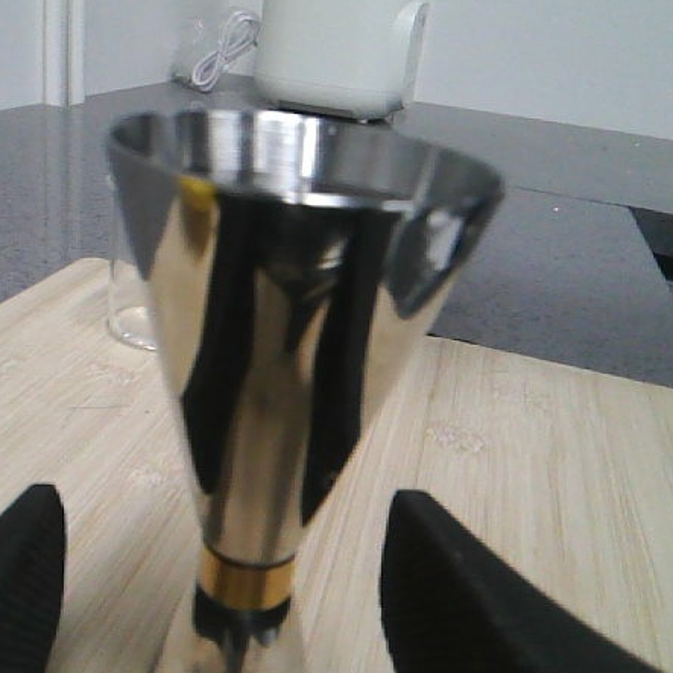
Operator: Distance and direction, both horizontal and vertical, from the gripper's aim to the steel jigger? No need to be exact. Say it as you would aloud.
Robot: One centimetre right / five centimetres up.
